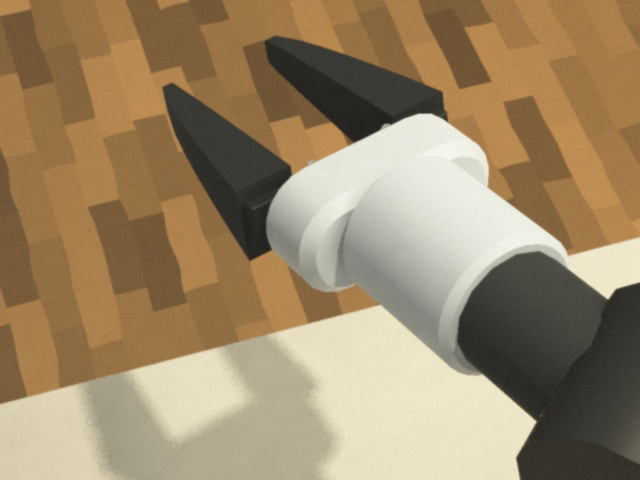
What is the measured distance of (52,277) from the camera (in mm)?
1694

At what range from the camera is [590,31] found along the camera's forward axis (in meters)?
1.89

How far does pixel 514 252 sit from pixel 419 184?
48mm

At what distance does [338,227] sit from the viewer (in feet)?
1.99

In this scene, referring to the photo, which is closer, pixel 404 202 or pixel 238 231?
pixel 404 202

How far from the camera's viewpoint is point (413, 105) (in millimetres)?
653

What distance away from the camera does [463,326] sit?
1.855 ft

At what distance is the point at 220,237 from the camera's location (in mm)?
1723

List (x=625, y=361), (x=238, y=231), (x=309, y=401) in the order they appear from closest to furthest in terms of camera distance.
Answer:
(x=625, y=361), (x=238, y=231), (x=309, y=401)

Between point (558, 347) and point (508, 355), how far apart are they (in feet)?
0.07

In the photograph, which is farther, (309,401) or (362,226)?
(309,401)

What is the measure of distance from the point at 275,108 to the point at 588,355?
4.336 ft

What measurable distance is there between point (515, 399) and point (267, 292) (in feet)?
3.71

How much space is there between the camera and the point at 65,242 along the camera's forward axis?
5.645ft

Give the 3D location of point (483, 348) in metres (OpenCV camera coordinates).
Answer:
(0.055, 0.036, 0.559)

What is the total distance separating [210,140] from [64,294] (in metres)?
1.05

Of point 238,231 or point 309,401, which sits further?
point 309,401

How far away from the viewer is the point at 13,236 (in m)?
1.73

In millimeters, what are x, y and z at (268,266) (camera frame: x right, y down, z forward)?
(-52, 27, 1700)

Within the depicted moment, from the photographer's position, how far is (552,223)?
1730 mm

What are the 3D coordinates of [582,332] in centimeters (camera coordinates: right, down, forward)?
(8.4, 2.9, 53.3)

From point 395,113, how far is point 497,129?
1.17m

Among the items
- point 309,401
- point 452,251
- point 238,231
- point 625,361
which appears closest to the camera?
point 625,361
